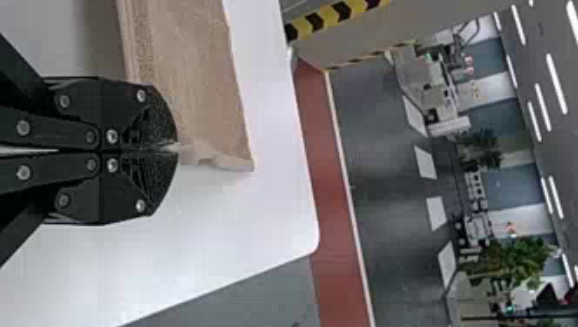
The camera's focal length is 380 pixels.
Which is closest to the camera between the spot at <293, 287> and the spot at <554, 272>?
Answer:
The spot at <293, 287>
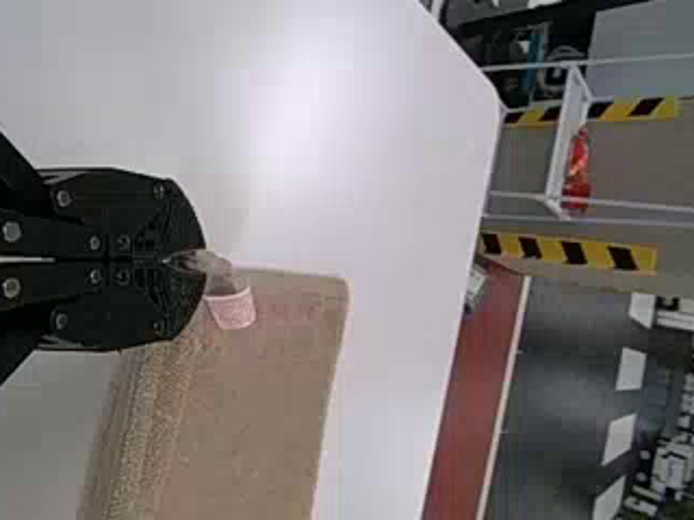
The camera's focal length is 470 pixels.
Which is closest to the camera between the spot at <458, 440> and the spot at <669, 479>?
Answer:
The spot at <458, 440>
